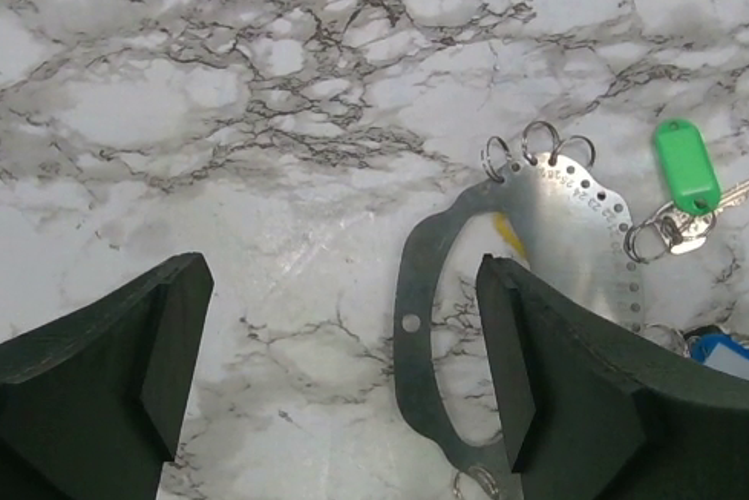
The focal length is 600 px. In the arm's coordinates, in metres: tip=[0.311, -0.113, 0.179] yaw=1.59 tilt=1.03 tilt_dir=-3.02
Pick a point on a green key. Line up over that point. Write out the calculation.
Green key: at (690, 172)
Where the gripper would land: (410, 277)
Gap right in the image: about 0.136 m
Gap up in the image: about 0.050 m
Image right, in the arm's axes = (cos(yaw), sin(yaw)) = (cos(1.59), sin(1.59)) = (-0.019, 1.000)
Image up, in the arm's axes = (-sin(yaw), cos(yaw)) = (-1.000, -0.019)
Move = gap right * image right + gap up * image up = 0.136 * (-0.019, 1.000) + 0.050 * (-1.000, -0.019) = (-0.053, 0.135) m
Goal = tip + move = (0.311, -0.113) + (-0.053, 0.135) = (0.258, 0.022) m
Distance to move = sqrt((-0.053)^2 + 0.135^2) = 0.145 m
Already lined up (within 0.02 m)? 0.145 >= 0.02, so no
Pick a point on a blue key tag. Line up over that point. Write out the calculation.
Blue key tag: at (717, 351)
Where the gripper would land: (410, 277)
Gap right in the image: about 0.145 m
Gap up in the image: about -0.035 m
Image right, in the arm's axes = (cos(yaw), sin(yaw)) = (cos(1.59), sin(1.59)) = (-0.019, 1.000)
Image up, in the arm's axes = (-sin(yaw), cos(yaw)) = (-1.000, -0.019)
Move = gap right * image right + gap up * image up = 0.145 * (-0.019, 1.000) + (-0.035) * (-1.000, -0.019) = (0.032, 0.146) m
Goal = tip + move = (0.311, -0.113) + (0.032, 0.146) = (0.343, 0.033) m
Distance to move = sqrt(0.032^2 + 0.146^2) = 0.149 m
Already lined up (within 0.02 m)? 0.149 >= 0.02, so no
